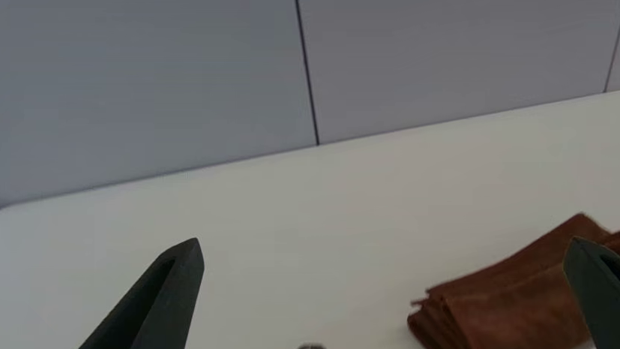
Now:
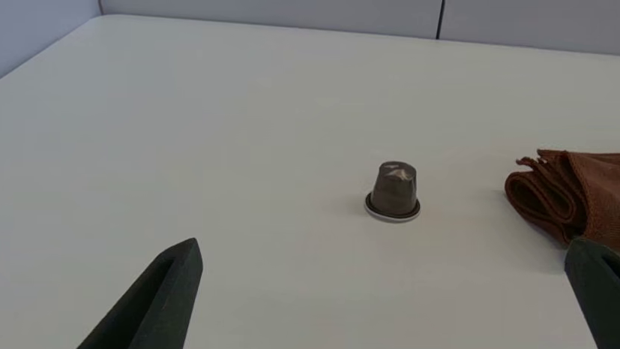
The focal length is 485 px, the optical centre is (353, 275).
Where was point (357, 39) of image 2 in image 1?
[246, 164]
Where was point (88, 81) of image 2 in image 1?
[3, 303]
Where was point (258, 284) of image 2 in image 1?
out of view
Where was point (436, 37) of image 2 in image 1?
[318, 142]
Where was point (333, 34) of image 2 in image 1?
[222, 165]
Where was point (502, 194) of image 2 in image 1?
[408, 331]
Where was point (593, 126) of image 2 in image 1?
[473, 214]
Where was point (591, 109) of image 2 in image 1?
[468, 191]
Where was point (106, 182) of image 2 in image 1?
out of view
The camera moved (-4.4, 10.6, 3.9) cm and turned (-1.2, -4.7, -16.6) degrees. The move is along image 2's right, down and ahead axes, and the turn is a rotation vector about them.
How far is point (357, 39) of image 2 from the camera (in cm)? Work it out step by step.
Match in image 1: (246, 164)
Lens distortion: small
With the camera's turn undone = (246, 164) rotated by (1.2, 4.7, 16.6) degrees = (323, 135)
Parallax in y = 135 - 39 = 96 px
Pixels from centre = 135 - 275 = -140 px
Depth = (focal length · move down - pixels from centre · move ahead) / parallax = (485 · 10.6 - (-140) · 3.9) / 96 = (5141 - (-546)) / 96 = 5687 / 96 = 59.2 cm
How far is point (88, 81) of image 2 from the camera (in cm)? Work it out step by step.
Match in image 1: (3, 303)
Lens distortion: small
With the camera's turn undone = (3, 303) rotated by (1.2, 4.7, 16.6) degrees = (67, 201)
Parallax in y = 201 - 81 = 120 px
Pixels from centre = 201 - 275 = -74 px
Depth = (focal length · move down - pixels from centre · move ahead) / parallax = (485 · 10.6 - (-74) · 3.9) / 120 = (5141 - (-288.6)) / 120 = 5429.6 / 120 = 45.2 cm
